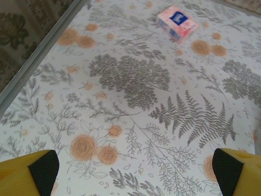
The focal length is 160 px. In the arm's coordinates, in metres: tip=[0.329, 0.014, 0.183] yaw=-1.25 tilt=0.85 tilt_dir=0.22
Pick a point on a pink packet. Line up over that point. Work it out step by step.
Pink packet: at (177, 24)
Spot straight below the gripper: (122, 160)
Gap right in the picture ≈ 0.107 m
Gap up in the picture ≈ 0.258 m
Picture right, in the arm's axes = (cos(yaw), sin(yaw)) = (cos(-1.25), sin(-1.25)) = (0.315, -0.949)
Picture up, in the arm's axes = (-sin(yaw), cos(yaw)) = (0.949, 0.315)
Move = gap right · picture right + gap up · picture up = 0.107 · (0.315, -0.949) + 0.258 · (0.949, 0.315) = (0.279, -0.020) m
Target = tip + move = (0.329, 0.014) + (0.279, -0.020) = (0.608, -0.006) m
Length of the move = √(0.279² + (-0.020)²) = 0.280 m
Lined up already (within 0.02 m)? 0.280 ≥ 0.02, so no
